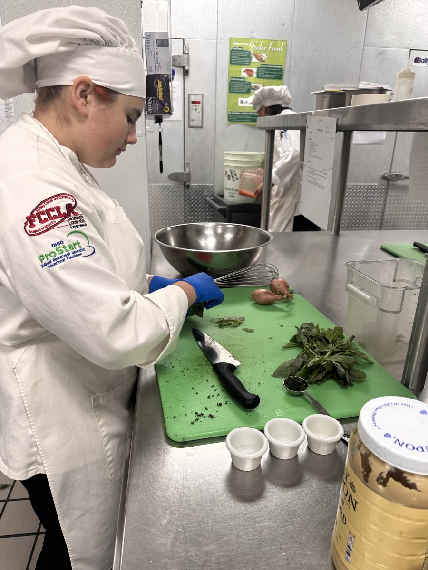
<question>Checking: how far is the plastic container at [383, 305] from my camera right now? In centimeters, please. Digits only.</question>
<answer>106.2</answer>
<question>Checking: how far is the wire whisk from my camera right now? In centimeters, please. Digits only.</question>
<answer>145.4</answer>
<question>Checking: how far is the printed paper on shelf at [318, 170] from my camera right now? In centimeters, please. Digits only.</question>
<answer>127.4</answer>
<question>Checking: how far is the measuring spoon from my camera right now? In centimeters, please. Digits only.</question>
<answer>95.5</answer>
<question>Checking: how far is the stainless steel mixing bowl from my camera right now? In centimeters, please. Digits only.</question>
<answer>156.8</answer>
